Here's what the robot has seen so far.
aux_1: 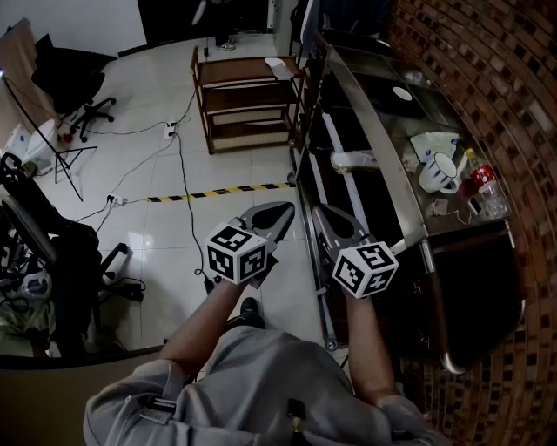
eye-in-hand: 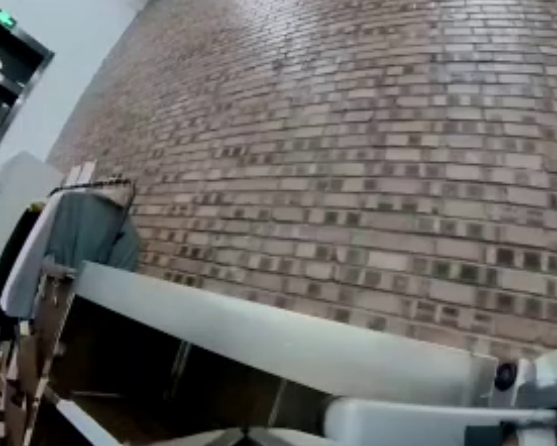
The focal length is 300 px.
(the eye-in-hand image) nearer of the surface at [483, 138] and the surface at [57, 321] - the surface at [57, 321]
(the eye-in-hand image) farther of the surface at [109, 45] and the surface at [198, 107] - the surface at [109, 45]
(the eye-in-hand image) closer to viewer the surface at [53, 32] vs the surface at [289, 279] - the surface at [289, 279]
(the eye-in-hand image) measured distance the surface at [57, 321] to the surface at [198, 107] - 4.6 ft
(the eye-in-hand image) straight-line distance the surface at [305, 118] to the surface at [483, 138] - 2.2 ft
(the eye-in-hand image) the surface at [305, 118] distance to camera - 4.2 ft
